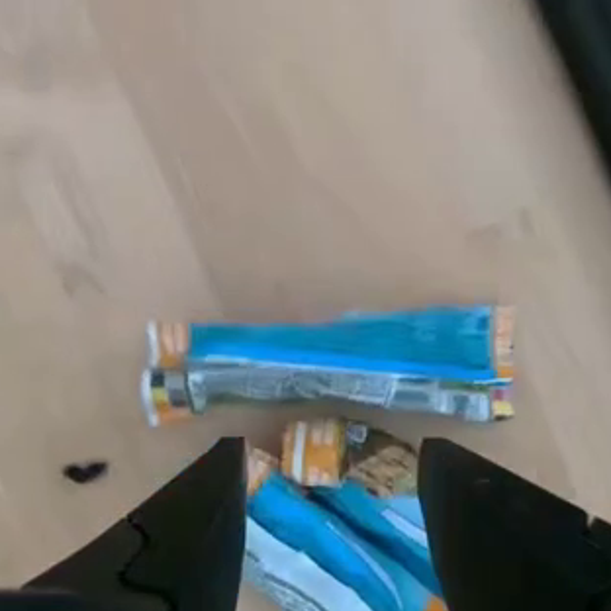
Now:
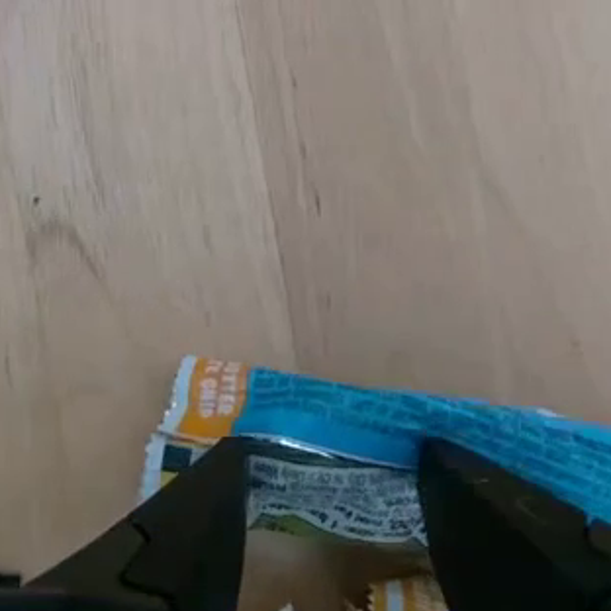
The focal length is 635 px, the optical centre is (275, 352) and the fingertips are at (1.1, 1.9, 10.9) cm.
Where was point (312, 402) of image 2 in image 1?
[231, 337]
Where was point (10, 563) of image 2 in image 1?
[98, 454]
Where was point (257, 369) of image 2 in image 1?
[193, 325]
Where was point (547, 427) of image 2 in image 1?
[358, 323]
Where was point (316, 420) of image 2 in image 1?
[235, 345]
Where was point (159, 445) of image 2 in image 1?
[148, 374]
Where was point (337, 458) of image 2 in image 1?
[250, 363]
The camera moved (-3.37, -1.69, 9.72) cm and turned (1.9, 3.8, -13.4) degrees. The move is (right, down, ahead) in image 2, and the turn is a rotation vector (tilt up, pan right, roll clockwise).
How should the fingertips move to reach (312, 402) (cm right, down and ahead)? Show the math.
Same point in image 1: (231, 337)
Lens distortion: small
With the camera's turn undone = (231, 337) rotated by (-1.9, -3.8, 13.4) degrees = (191, 343)
Parallax in x = 191 − 312 = -121 px
Pixels from centre = 191 − 275 = -84 px
Depth = (focal length × move right − pixels from centre × move ahead) / parallax = (635 × (-3.37) − (-84) × 9.72) / (-121) = (-2139.95 − (-816.48)) / (-121) = -1323.47 / (-121) = 10.9 cm
Right of the camera = (x − centre x) × depth / focal length = (312 − 275) × 10.9 / 635 = 0.6 cm
Down from the camera = (y − centre y) × depth / focal length = (402 − 352) × 10.9 / 635 = 0.9 cm
From the fingertips = (right, down, depth) − fingertips = (0.6, 0.9, 10.9) − (1.1, 1.9, 10.9) = (-0.5, -1.0, 0.0) cm
Between the fingers? yes
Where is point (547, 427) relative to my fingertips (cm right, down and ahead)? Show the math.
Same point in image 1: (358, 323)
Lens distortion: small
With the camera's turn undone = (358, 323) rotated by (-1.9, -3.8, 13.4) degrees = (318, 359)
Parallax in x = 318 − 547 = -229 px
Pixels from centre = 318 − 275 = 43 px
Depth = (focal length × move right − pixels from centre × move ahead) / parallax = (635 × (-3.37) − 43 × 9.72) / (-229) = (-2139.95 − 417.96) / (-229) = -2557.91 / (-229) = 11.2 cm
Right of the camera = (x − centre x) × depth / focal length = (547 − 275) × 11.2 / 635 = 4.8 cm
Down from the camera = (y − centre y) × depth / focal length = (427 − 352) × 11.2 / 635 = 1.3 cm
From the fingertips = (right, down, depth) − fingertips = (4.8, 1.3, 11.2) − (1.1, 1.9, 10.9) = (3.7, -0.6, 0.3) cm
Between the fingers? maybe
